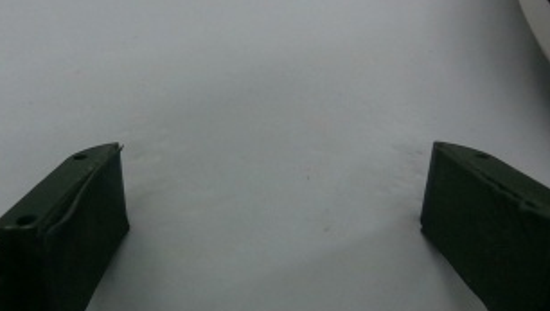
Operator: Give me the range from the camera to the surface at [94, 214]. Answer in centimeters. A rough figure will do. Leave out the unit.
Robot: 7
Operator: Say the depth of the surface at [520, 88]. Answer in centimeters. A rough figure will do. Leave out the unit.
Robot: 13
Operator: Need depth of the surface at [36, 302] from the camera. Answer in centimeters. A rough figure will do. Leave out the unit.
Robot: 6
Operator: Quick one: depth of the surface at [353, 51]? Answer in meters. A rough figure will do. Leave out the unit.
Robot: 0.13
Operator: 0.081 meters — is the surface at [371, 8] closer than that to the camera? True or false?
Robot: False.
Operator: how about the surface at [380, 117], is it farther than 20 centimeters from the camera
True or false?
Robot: False.
